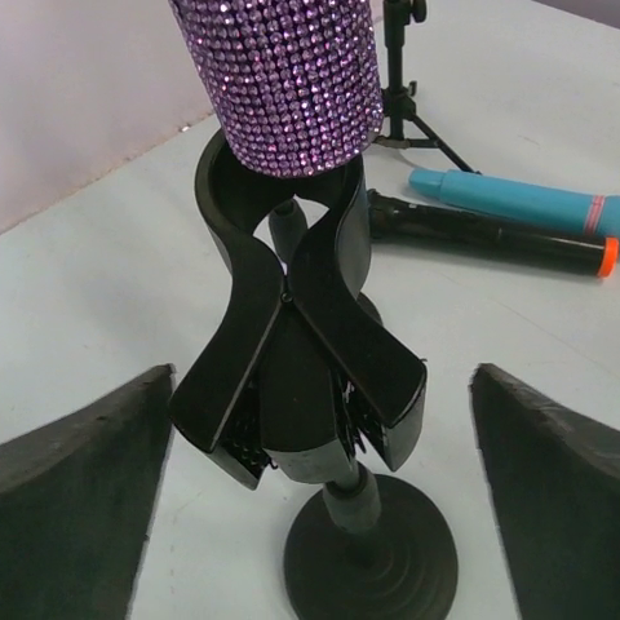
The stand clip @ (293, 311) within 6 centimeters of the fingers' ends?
Yes
